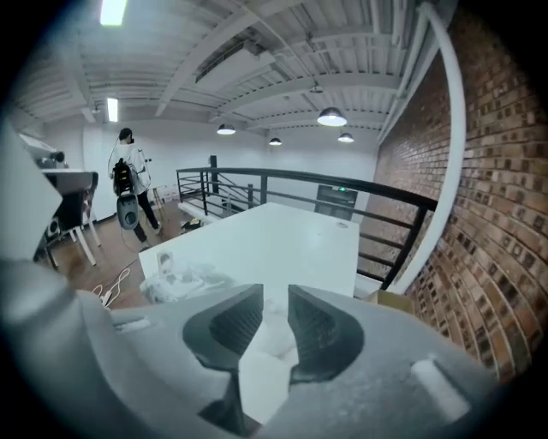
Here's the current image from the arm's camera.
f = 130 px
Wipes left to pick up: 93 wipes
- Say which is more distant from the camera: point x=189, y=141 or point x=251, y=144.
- Point x=251, y=144
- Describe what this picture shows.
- A gripper with dark fingers faces a white table in an indoor space with a brick wall, a railing, hanging lamps and a person standing on the left.
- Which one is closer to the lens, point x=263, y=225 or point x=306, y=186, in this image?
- Point x=263, y=225
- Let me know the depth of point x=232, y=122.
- Approximately 15.2 ft
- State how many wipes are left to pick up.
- There are 93 wipes left to pick up.
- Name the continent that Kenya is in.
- Africa
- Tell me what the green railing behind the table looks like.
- The railing behind the table is black, not green, and has several horizontal bars.
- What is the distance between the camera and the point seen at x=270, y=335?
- Approximately 0.6 ft
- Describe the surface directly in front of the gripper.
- It is a plain white tabletop.
